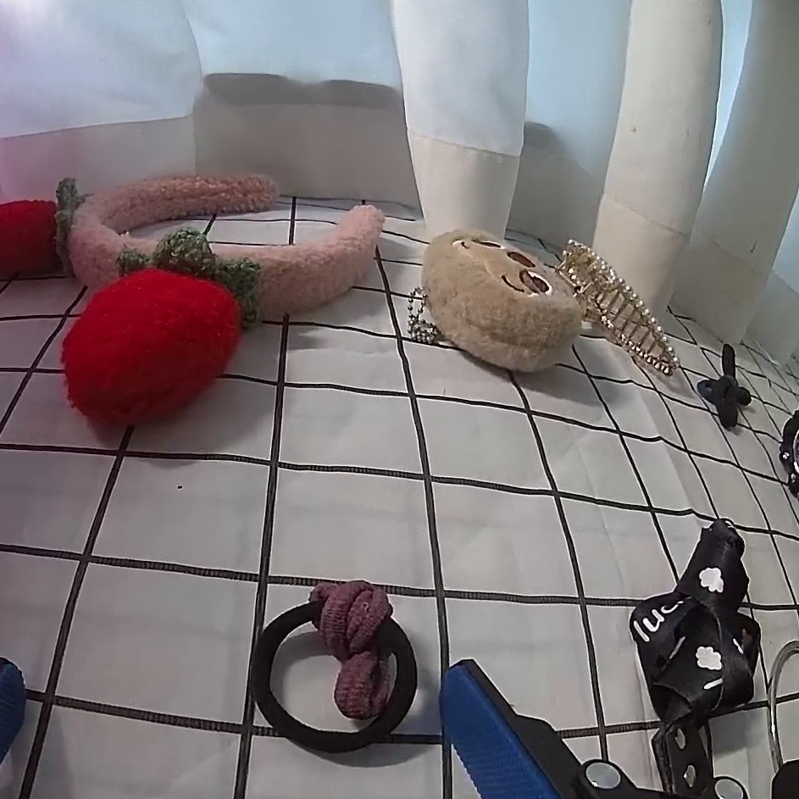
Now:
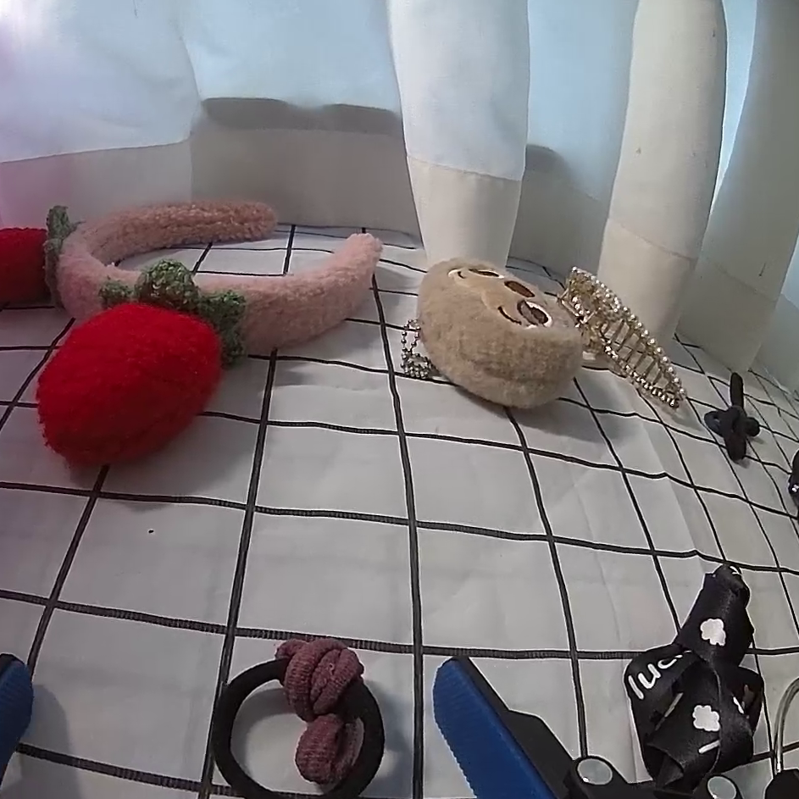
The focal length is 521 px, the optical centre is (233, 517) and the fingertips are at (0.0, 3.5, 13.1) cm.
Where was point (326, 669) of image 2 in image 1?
[361, 608]
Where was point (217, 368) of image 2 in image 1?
[236, 332]
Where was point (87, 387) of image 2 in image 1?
[116, 347]
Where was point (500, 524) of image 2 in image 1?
[508, 479]
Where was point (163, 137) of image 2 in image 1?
[167, 112]
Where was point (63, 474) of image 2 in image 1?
[87, 435]
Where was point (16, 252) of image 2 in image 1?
[28, 224]
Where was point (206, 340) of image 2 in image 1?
[226, 304]
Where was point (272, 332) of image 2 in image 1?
[285, 298]
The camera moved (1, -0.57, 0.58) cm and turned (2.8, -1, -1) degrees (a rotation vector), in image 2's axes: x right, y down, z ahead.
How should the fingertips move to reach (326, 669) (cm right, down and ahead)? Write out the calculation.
Match in image 1: (361, 608)
Lens distortion: small
With the camera's turn undone = (361, 608) rotated by (-2.8, 1, 1) degrees = (370, 637)
Shift in x = 370 - 326 = 44 px
Pixels from centre = 370 - 233 = 137 px
Depth = (focal length * move right - pixels from centre * move ahead) / shift = (521 * 1 - 137 * 0.58) / 44 = (521 - 79.46) / 44 = 441.54 / 44 = 10.0 cm
Right of the camera: about 1.9 cm
Down from the camera: about 3.1 cm
Offset = (right, down, depth) - fingertips = (1.9, 3.1, 10.0) - (0.0, 3.5, 13.1) = (1.9, -0.4, -3.1) cm
If I closed now, would that point be between the fingertips? maybe
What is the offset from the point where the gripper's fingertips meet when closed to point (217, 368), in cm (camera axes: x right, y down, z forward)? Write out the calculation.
Match in image 1: (236, 332)
Lens distortion: small
With the camera's turn undone = (236, 332) rotated by (-2.8, 1, 1) degrees = (248, 360)
Shift in x = 248 - 217 = 31 px
Pixels from centre = 248 - 233 = 15 px
Depth = (focal length * move right - pixels from centre * move ahead) / shift = (521 * 1 - 15 * 0.58) / 31 = (521 - 8.7) / 31 = 512.3 / 31 = 16.5 cm
Right of the camera = (x - centre x) * depth / focal length = (217 - 233) * 16.5 / 521 = -0.5 cm
Down from the camera = (y - centre y) * depth / focal length = (368 - 517) * 16.5 / 521 = -4.7 cm
Offset = (right, down, depth) - fingertips = (-0.5, -4.7, 16.5) - (0.0, 3.5, 13.1) = (-0.5, -8.2, 3.4) cm
If I closed now, would that point be between the fingertips? no
